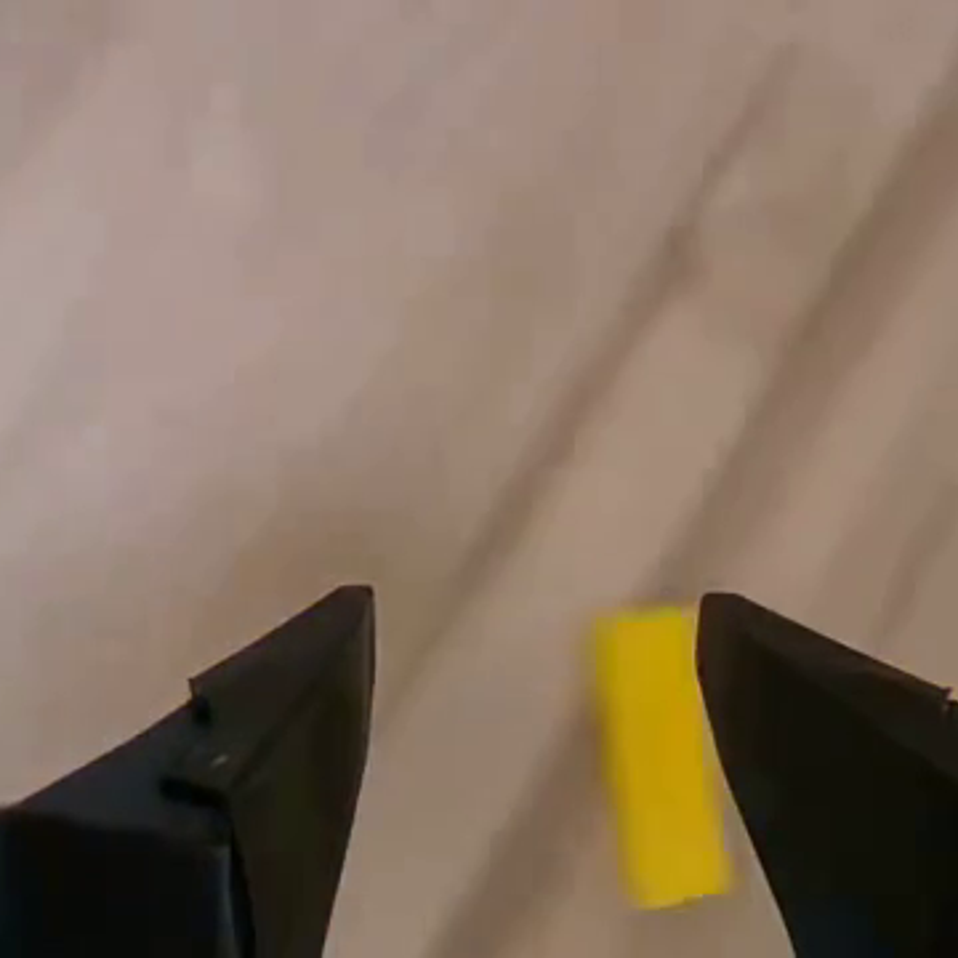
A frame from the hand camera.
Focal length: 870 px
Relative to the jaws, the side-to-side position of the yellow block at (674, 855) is 5 cm to the right.
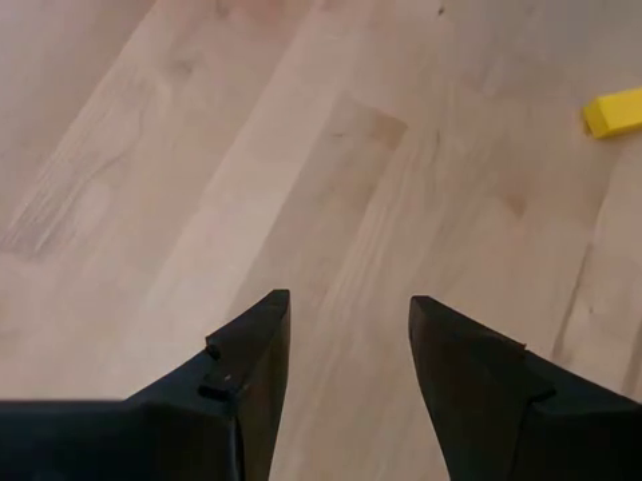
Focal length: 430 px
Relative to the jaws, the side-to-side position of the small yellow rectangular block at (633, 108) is 20 cm to the right.
